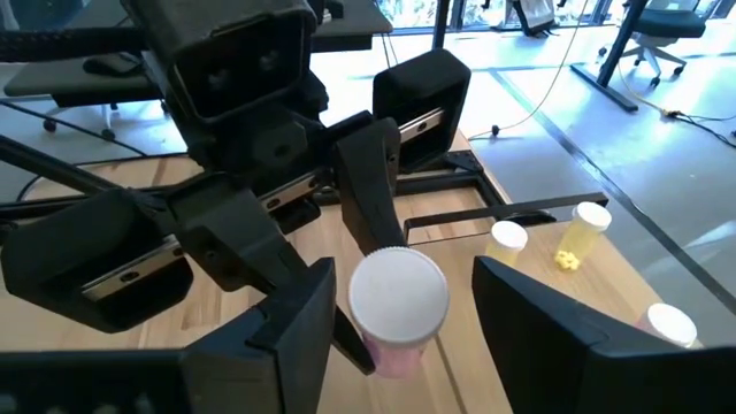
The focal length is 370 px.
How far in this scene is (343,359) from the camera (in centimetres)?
41.3

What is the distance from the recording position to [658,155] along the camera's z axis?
2215 millimetres

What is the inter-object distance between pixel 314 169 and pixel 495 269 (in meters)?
0.093

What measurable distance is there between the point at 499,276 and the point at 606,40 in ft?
14.161

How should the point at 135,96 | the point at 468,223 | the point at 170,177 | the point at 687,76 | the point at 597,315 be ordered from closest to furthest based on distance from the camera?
the point at 597,315, the point at 468,223, the point at 170,177, the point at 135,96, the point at 687,76

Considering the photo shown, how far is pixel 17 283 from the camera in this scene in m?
0.102

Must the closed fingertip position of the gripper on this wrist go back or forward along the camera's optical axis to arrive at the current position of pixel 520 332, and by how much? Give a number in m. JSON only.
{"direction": "back", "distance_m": 0.030}

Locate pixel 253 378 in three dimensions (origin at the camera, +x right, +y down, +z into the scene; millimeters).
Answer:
(-17, 23, 50)

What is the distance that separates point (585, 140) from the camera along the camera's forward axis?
7.561ft

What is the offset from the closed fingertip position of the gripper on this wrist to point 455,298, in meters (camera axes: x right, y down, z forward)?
(0.055, 0.056, 0.195)

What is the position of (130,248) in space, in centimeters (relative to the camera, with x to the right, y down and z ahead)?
(-7.9, 1.4, 11.9)

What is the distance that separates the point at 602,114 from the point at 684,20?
0.943 m

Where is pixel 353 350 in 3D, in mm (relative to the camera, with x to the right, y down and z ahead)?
(-8, 53, 136)

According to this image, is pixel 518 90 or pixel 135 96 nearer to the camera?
pixel 135 96

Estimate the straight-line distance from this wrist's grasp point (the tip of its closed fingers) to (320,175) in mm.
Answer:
71

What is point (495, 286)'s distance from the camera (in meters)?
0.090

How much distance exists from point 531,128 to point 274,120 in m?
2.506

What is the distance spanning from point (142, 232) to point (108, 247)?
0.010 metres

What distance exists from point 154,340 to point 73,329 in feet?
0.327

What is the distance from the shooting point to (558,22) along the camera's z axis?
141.29 inches

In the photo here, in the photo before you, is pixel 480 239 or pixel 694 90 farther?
pixel 694 90

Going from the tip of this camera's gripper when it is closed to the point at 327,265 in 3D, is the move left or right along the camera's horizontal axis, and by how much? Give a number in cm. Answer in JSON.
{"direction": "left", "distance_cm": 2.3}

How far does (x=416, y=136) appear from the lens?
0.181 metres

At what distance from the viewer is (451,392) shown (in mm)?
390

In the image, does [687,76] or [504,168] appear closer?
[504,168]

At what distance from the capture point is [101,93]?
745mm

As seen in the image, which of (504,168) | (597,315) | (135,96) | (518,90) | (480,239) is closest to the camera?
(597,315)
